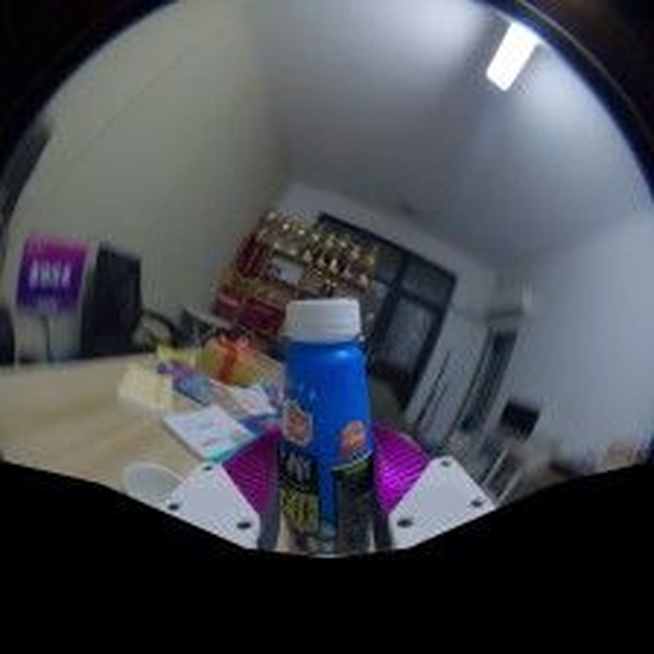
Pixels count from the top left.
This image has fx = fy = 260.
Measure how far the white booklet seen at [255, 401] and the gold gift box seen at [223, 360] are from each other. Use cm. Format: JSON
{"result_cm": 17.6}

